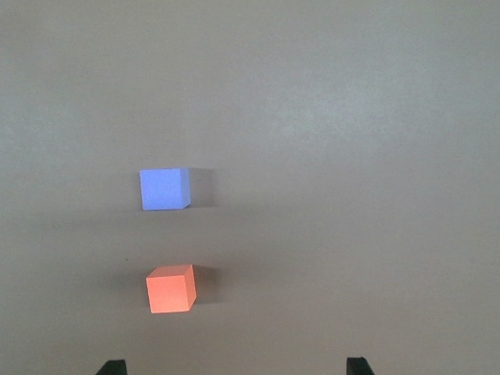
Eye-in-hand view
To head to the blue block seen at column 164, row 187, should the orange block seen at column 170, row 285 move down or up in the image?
Up.

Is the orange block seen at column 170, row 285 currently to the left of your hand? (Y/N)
Y.

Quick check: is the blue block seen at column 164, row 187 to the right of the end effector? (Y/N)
N.

